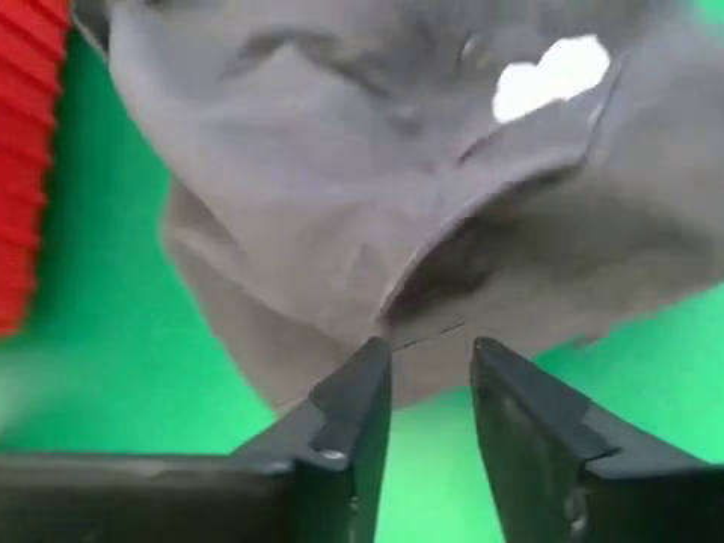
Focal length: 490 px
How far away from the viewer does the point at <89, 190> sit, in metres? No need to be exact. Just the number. 0.38
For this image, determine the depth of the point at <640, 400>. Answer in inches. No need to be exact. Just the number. 9
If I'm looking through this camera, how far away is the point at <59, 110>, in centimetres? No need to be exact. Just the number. 41
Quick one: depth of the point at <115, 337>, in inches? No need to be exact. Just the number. 14
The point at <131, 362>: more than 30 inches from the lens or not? no
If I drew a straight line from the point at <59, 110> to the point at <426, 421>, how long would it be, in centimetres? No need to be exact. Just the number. 39
